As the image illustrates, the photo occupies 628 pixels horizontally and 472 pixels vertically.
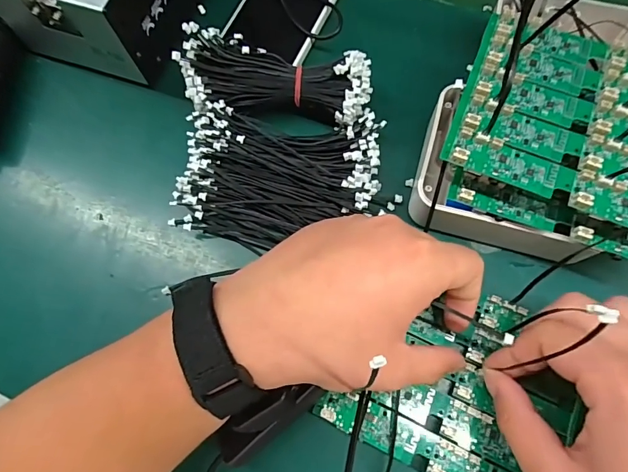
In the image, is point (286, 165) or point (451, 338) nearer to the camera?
point (451, 338)

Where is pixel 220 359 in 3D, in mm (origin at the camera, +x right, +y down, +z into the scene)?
(-41, 54, 177)

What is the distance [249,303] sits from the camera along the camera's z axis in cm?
18.9

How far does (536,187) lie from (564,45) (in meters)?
0.10

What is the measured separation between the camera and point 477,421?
9.81 inches

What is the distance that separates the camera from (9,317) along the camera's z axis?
29.8 centimetres

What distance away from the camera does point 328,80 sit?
29.9 cm

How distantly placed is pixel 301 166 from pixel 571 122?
6.80 inches

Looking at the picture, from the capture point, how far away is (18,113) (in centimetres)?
34.7

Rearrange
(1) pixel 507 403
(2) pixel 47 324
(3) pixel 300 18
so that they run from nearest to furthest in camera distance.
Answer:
(1) pixel 507 403 < (2) pixel 47 324 < (3) pixel 300 18

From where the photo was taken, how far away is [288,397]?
0.21 m

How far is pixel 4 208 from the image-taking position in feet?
1.05

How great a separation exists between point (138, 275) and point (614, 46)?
358mm

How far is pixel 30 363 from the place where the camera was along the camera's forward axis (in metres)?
0.29

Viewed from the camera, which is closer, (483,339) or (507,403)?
(507,403)

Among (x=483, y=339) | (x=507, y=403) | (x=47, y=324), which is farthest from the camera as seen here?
(x=47, y=324)

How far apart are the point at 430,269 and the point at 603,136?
0.439 feet

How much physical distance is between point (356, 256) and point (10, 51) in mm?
355

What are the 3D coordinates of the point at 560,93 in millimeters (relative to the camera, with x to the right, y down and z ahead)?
(150, -87, 246)

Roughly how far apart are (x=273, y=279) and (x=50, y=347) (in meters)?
0.20

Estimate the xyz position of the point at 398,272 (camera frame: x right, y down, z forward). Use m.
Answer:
(0.041, 0.018, 0.197)

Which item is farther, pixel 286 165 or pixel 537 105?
pixel 286 165

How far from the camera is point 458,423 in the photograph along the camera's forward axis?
24.8cm
